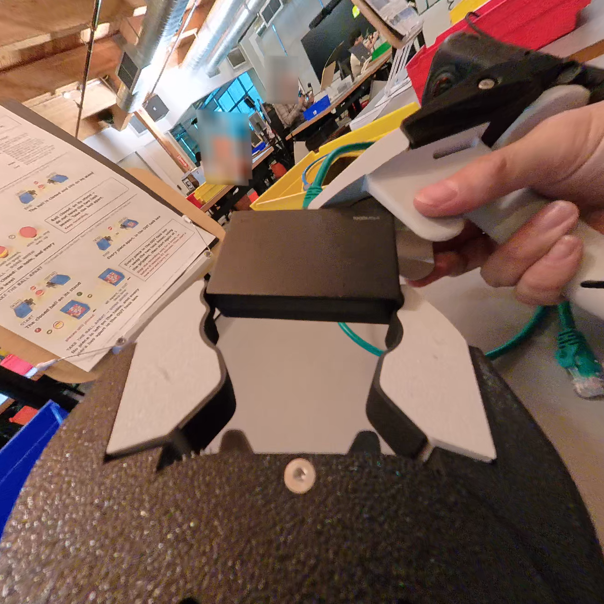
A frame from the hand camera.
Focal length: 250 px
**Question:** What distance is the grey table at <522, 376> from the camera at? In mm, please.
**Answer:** 164 mm

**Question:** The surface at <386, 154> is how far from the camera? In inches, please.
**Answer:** 4.6 in

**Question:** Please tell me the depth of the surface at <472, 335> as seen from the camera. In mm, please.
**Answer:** 200 mm

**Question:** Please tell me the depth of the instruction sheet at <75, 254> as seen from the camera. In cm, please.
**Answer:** 37.9 cm

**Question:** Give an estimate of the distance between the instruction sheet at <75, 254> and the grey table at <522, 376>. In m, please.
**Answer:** 0.540 m

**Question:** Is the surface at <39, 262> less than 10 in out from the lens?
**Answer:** no

